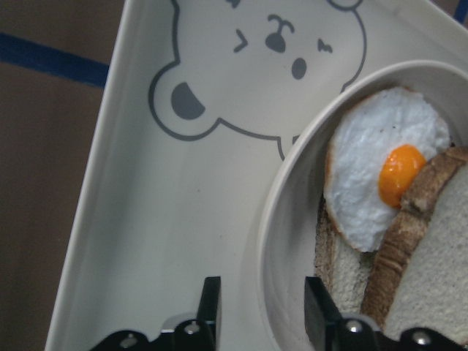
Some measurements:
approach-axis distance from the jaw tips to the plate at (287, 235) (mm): 39
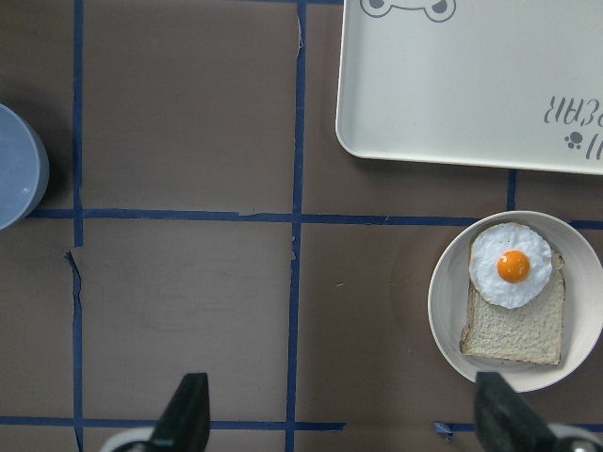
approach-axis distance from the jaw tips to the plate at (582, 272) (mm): 317
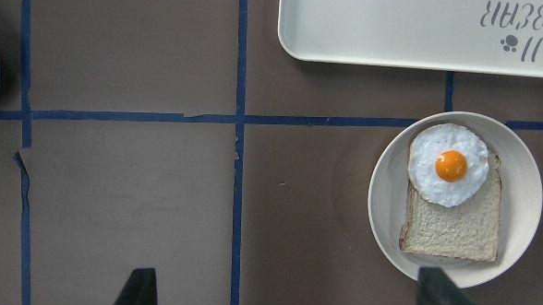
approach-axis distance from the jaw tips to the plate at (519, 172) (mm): 319
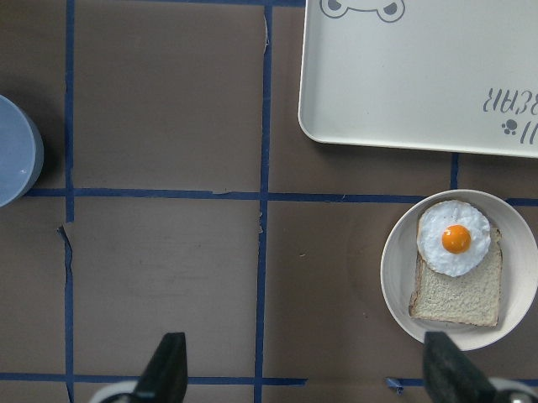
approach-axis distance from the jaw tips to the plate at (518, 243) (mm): 318
